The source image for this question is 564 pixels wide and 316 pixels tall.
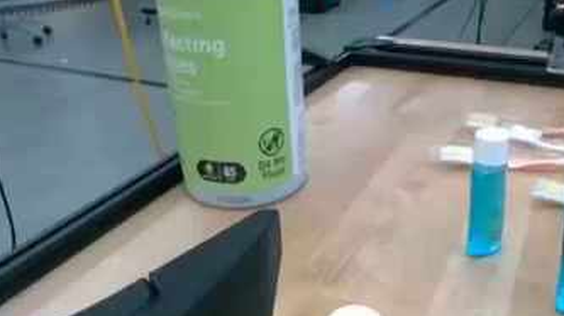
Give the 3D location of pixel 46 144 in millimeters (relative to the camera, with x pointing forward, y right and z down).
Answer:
(2745, -1074, -68)

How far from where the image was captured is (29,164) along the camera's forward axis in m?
2.57

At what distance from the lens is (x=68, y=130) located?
287.6 cm

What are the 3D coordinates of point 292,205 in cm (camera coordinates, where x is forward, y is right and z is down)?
(46.3, 1.0, 3.9)

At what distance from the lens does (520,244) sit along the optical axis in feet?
1.25

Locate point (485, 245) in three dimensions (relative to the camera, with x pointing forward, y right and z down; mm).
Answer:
(372, 143, 62)

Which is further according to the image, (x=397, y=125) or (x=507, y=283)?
(x=397, y=125)

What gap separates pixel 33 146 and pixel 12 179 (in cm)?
32.6

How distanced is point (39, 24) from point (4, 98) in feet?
5.86

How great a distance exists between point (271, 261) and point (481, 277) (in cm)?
29.3

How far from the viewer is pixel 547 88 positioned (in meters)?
0.67

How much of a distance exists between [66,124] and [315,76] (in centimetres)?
248.6

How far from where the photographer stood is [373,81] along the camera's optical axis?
0.73 meters

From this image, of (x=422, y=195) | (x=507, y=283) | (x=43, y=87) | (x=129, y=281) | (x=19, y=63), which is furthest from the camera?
(x=19, y=63)

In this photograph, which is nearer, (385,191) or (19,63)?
(385,191)

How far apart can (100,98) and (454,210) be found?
3064mm

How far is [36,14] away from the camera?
520.6 centimetres

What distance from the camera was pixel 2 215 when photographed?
86.68 inches

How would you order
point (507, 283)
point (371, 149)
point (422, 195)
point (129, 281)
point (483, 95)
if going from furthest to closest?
point (483, 95), point (371, 149), point (422, 195), point (129, 281), point (507, 283)

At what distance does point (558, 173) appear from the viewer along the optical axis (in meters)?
0.47

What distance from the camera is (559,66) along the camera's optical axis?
2.235ft

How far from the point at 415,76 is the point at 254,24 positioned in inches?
15.50

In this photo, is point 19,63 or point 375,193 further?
point 19,63
